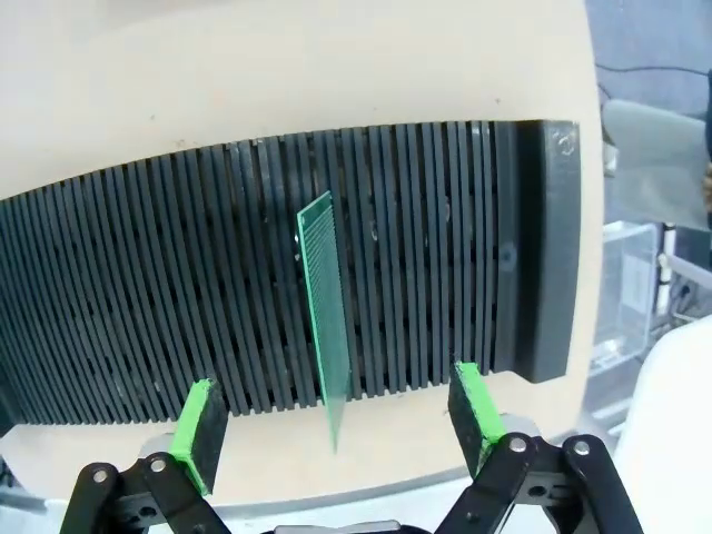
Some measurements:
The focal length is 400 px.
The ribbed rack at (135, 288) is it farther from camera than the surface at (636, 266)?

No

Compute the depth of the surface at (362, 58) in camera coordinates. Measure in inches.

8.9in

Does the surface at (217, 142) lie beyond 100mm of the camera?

Yes

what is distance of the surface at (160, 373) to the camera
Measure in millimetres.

246mm

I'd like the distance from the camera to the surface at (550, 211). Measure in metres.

0.227m

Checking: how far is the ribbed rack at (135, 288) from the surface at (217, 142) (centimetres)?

10.4cm

